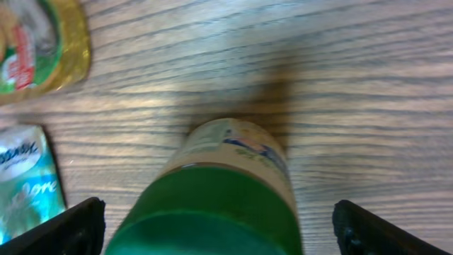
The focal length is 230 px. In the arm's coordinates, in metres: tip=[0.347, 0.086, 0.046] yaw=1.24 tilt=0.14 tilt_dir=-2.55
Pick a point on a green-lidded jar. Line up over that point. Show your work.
Green-lidded jar: at (216, 208)
Where the gripper would land: (234, 153)
Error right in the image ≈ 0.000 m
Error up in the image ≈ 0.020 m (as if seen from straight overhead; perspective puts the point's pixel below the landing spot)
Image right, in the arm's axes = (cos(yaw), sin(yaw)) = (cos(1.24), sin(1.24)) = (0.325, 0.946)
Image up, in the arm's axes = (-sin(yaw), cos(yaw)) = (-0.946, 0.325)
Move = error right × image right + error up × image up = 0.000 × (0.325, 0.946) + 0.020 × (-0.946, 0.325) = (-0.019, 0.007) m
New position = tip + move = (0.347, 0.086) + (-0.019, 0.007) = (0.328, 0.093) m
Distance to move = √((-0.019)² + 0.007²) = 0.02025 m
Lined up before the move (within 0.02 m)? 0.02025 ≥ 0.02, so no
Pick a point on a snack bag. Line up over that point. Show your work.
Snack bag: at (32, 202)
Where the gripper would land: (234, 153)
Error right in the image ≈ -0.132 m
Error up in the image ≈ -0.034 m
Image right, in the arm's axes = (cos(yaw), sin(yaw)) = (cos(1.24), sin(1.24)) = (0.325, 0.946)
Image up, in the arm's axes = (-sin(yaw), cos(yaw)) = (-0.946, 0.325)
Move = error right × image right + error up × image up = -0.132 × (0.325, 0.946) + (-0.034) × (-0.946, 0.325) = (-0.011, -0.136) m
New position = tip + move = (0.347, 0.086) + (-0.011, -0.136) = (0.336, -0.050) m
Distance to move = √((-0.011)² + (-0.136)²) = 0.136 m
Lined up before the move (within 0.02 m)? 0.136 ≥ 0.02, so no
